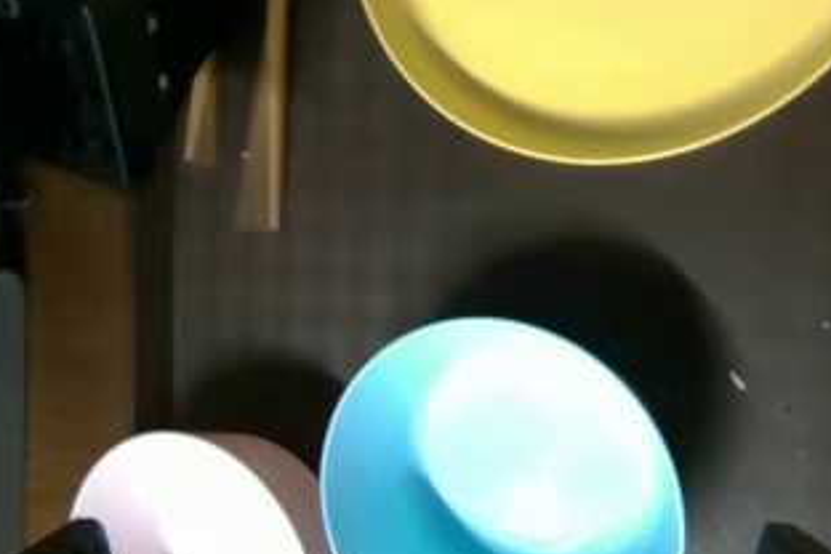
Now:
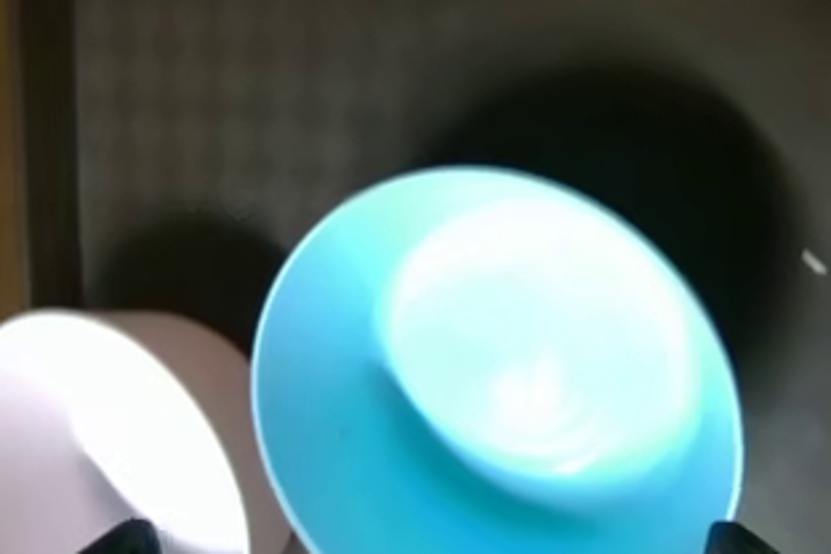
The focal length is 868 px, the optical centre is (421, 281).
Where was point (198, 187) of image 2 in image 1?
[270, 333]
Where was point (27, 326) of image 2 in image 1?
[139, 444]
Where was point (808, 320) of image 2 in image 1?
[739, 424]
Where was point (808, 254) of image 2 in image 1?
[734, 375]
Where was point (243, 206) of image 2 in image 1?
[307, 348]
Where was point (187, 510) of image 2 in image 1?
out of view
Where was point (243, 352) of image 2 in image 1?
[310, 464]
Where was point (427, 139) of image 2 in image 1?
[448, 296]
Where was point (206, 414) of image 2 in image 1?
[285, 511]
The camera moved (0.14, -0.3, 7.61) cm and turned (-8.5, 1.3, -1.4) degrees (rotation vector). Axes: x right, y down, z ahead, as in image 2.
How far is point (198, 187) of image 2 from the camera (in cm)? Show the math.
Match in image 1: (270, 333)
Lens distortion: small
Corrected for the turn = (270, 333) rotated by (8.5, -1.3, 1.4) degrees = (250, 200)
Shift in x = 250 - 198 = 52 px
Pixels from centre = 250 - 421 = -171 px
Depth = (focal length * move right - pixels from centre * move ahead) / shift = (868 * 0.14 - (-171) * 7.61) / 52 = (121.52 - (-1301.31)) / 52 = 1422.83 / 52 = 27.4 cm
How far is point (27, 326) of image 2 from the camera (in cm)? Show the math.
Match in image 1: (139, 444)
Lens distortion: small
Corrected for the turn = (139, 444) rotated by (8.5, -1.3, 1.4) degrees = (119, 307)
Shift in x = 119 - 27 = 92 px
Pixels from centre = 119 - 421 = -302 px
Depth = (focal length * move right - pixels from centre * move ahead) / shift = (868 * 0.14 - (-302) * 7.61) / 92 = (121.52 - (-2298.22)) / 92 = 2419.74 / 92 = 26.3 cm
